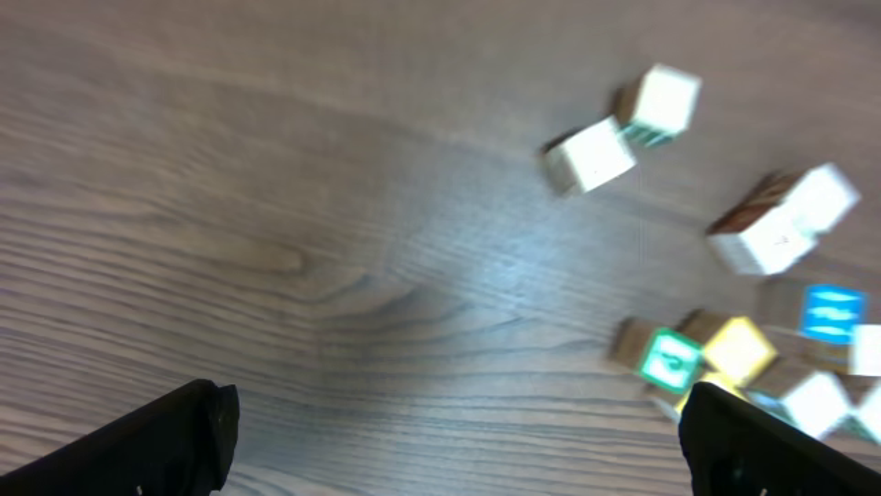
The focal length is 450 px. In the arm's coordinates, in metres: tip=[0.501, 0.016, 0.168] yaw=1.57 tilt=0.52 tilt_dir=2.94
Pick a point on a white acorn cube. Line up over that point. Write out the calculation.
White acorn cube: at (588, 159)
Going straight down, the gripper lands at: (407, 322)
Gap right in the image ≈ 0.097 m
Gap up in the image ≈ 0.092 m
Image right, in the arm's axes = (cos(yaw), sin(yaw)) = (cos(1.57), sin(1.57)) = (0.001, 1.000)
Image up, in the arm's axes = (-sin(yaw), cos(yaw)) = (-1.000, 0.001)
Move = gap right * image right + gap up * image up = 0.097 * (0.001, 1.000) + 0.092 * (-1.000, 0.001) = (-0.092, 0.097) m
Goal = tip + move = (0.501, 0.016) + (-0.092, 0.097) = (0.409, 0.113) m
Distance to move = sqrt((-0.092)^2 + 0.097^2) = 0.134 m
Lined up before moving (within 0.02 m)? 0.134 >= 0.02, so no
